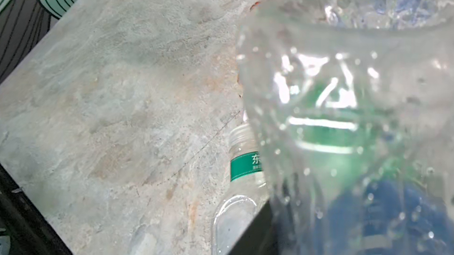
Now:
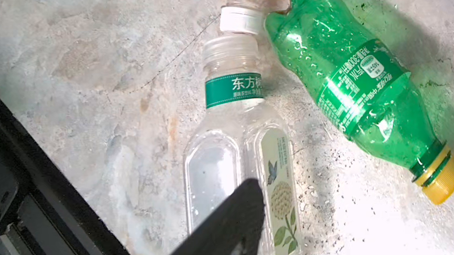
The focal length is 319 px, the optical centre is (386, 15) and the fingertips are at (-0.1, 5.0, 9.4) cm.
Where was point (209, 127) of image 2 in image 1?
[234, 193]
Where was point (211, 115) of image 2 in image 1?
[235, 185]
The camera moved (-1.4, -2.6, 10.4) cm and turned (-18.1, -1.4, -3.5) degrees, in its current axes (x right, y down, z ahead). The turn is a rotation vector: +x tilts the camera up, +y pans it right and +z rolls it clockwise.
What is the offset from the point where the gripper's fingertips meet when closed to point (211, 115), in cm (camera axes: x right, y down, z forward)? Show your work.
Same point in image 1: (235, 185)
Lens distortion: small, but non-square pixels can throw off triangulation
Estimated depth ≈ 22.6 cm
Right of the camera ≈ -12.5 cm
Down from the camera ≈ 6.7 cm
Offset = (right, down, depth) − fingertips = (-12.5, 6.7, 22.6) − (-0.1, 5.0, 9.4) = (-12.4, 1.7, 13.2) cm
Would the fingertips close on that exact spot? no
